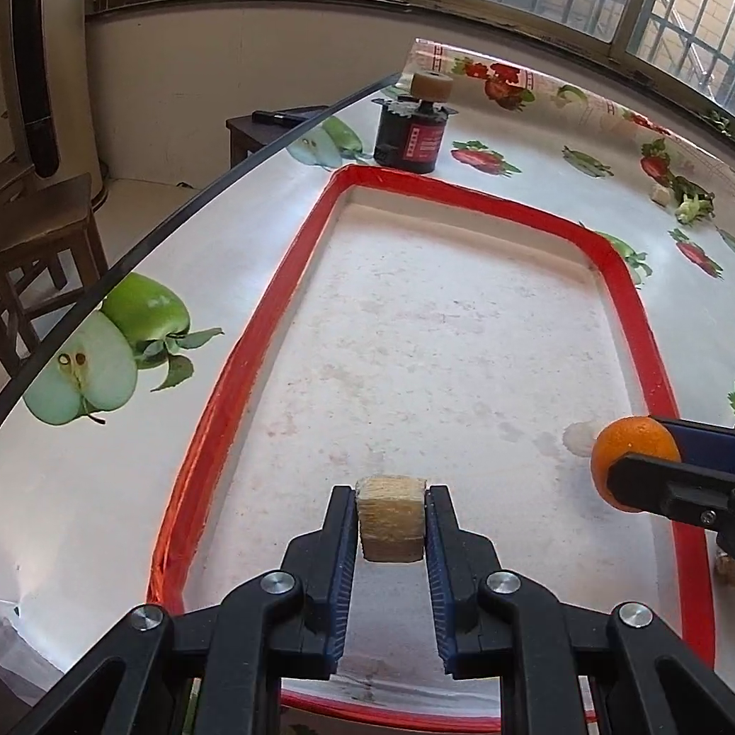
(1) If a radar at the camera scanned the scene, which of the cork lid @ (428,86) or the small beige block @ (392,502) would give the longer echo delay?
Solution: the cork lid
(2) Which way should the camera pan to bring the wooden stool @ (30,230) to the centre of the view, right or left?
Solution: left
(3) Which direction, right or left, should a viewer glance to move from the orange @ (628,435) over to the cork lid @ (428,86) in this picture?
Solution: left
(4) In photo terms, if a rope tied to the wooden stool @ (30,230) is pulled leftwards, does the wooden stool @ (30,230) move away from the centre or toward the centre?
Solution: away from the centre
